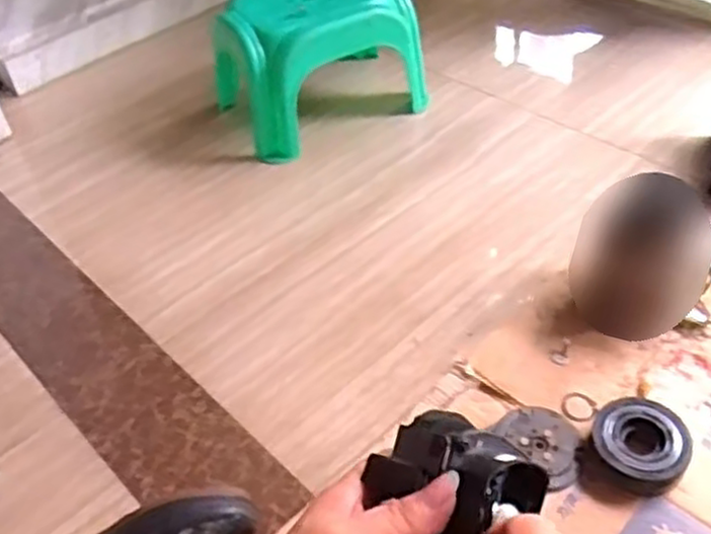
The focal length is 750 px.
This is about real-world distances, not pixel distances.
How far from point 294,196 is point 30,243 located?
469 millimetres

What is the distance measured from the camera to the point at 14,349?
1.13 metres

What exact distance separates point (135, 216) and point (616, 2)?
126.1cm

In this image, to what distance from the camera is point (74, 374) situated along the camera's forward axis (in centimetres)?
105.5

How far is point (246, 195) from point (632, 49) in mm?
963

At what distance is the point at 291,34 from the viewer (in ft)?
4.27

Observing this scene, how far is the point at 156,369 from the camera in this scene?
1.05 meters

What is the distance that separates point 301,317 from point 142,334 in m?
0.24

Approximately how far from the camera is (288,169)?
139.7 cm

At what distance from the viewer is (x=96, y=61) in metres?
1.87

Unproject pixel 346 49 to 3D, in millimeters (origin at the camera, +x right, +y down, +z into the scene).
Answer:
(-16, -396, 1359)

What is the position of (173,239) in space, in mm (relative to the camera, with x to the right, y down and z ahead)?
(-308, -46, 1268)

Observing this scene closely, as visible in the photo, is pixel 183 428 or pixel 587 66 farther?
pixel 587 66

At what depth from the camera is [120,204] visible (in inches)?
54.12

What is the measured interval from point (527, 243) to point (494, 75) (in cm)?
58.8

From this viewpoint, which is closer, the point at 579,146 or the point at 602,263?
the point at 602,263

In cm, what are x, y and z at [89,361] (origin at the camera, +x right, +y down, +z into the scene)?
(-38.0, 13.5, 107.3)

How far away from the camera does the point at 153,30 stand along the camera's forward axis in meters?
1.97

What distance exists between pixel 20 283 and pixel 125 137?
0.43 metres

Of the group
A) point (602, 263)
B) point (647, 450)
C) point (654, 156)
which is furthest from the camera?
point (654, 156)

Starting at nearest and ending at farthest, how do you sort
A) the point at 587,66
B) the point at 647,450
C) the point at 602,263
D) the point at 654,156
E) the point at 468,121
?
the point at 647,450 → the point at 602,263 → the point at 654,156 → the point at 468,121 → the point at 587,66

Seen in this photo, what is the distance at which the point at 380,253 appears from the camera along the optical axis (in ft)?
3.86

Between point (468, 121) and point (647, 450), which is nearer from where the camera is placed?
point (647, 450)
